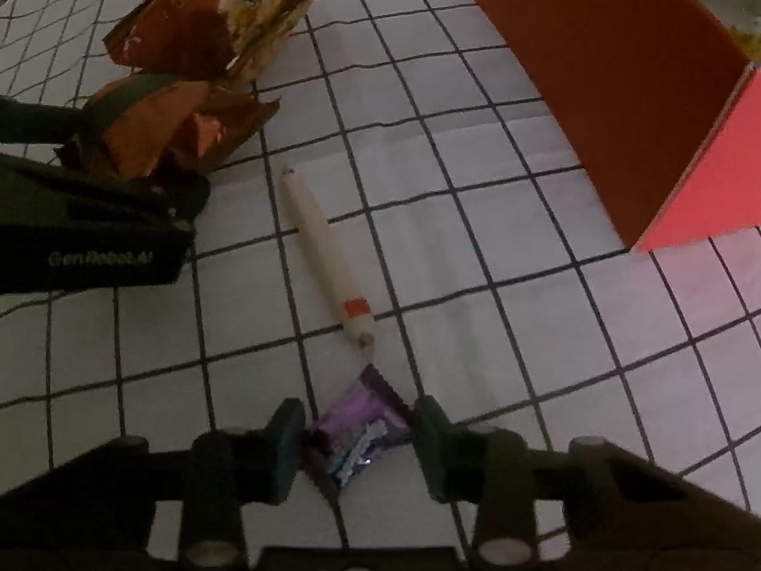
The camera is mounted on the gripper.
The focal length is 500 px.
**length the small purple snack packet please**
1.6 inches.

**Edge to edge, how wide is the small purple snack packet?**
0.9 inches.

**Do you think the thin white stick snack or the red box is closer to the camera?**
The red box.

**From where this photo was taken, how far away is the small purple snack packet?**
6.4 inches.

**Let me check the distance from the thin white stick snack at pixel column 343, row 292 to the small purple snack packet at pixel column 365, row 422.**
2.0 inches.

